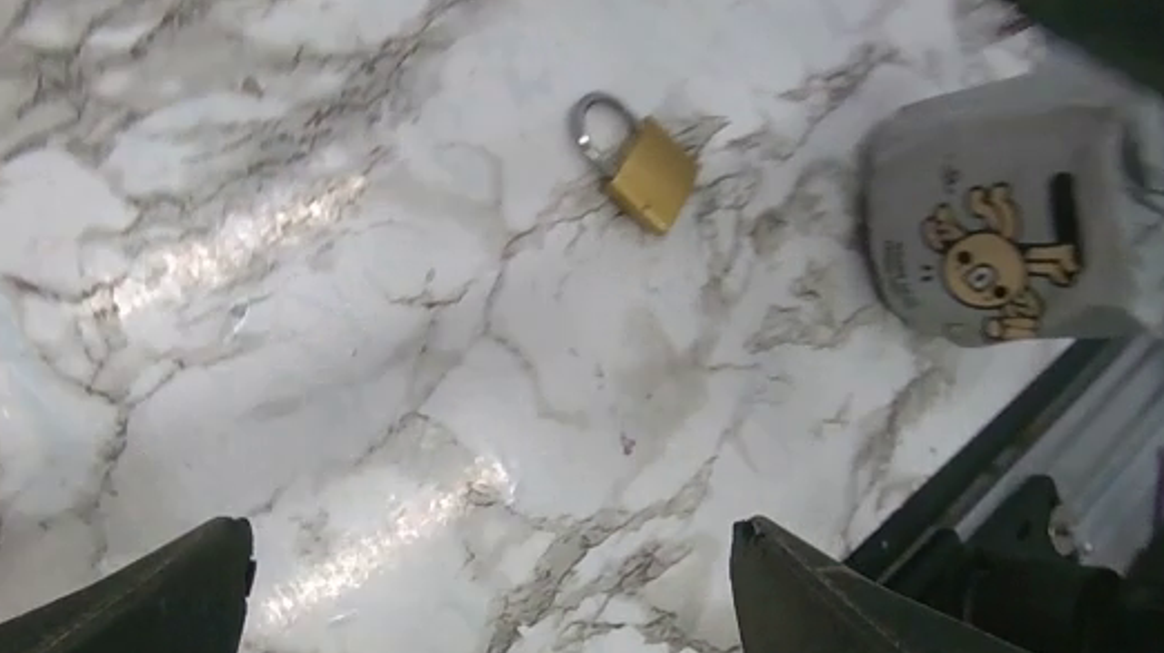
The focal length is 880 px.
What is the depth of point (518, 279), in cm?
32.1
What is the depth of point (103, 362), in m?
0.244
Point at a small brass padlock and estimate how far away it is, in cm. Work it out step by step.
Location: (650, 174)
Opposite edges: (574, 105), (681, 206)
Span in the image = √((681 − 574)² + (206 − 105)²) = 147 px
Real span ≈ 5.7 cm
Depth = focal length × real span ÷ span in the image = 880 × 5.7 ÷ 147 = 34.1 cm
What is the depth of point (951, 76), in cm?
48.1
